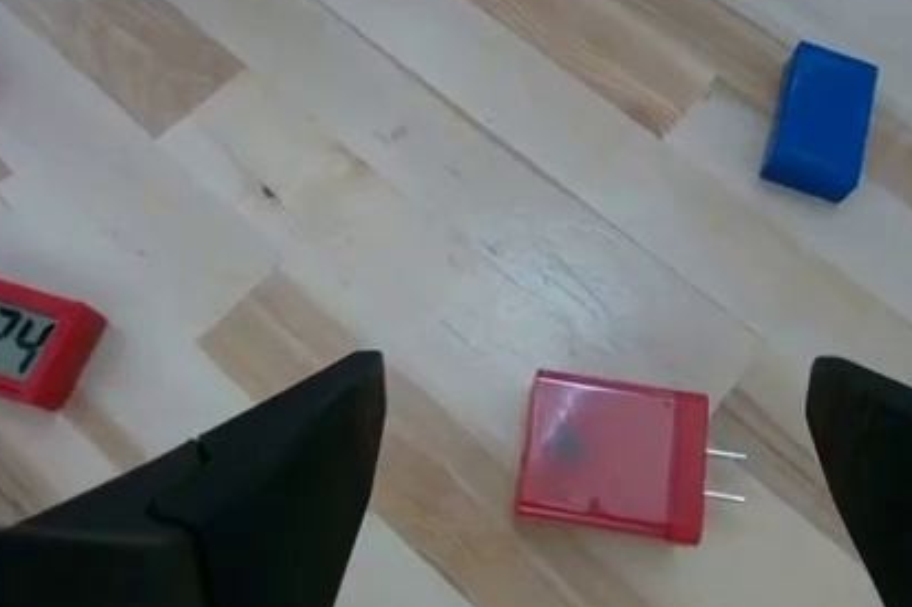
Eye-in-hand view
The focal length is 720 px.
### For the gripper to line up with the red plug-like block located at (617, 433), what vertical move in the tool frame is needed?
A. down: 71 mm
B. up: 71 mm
A

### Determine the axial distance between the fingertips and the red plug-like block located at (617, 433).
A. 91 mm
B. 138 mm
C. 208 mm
A

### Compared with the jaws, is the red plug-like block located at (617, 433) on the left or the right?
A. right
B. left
A

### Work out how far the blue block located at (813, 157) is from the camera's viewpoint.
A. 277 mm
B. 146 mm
A

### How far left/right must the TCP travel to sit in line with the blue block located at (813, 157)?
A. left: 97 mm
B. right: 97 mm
B

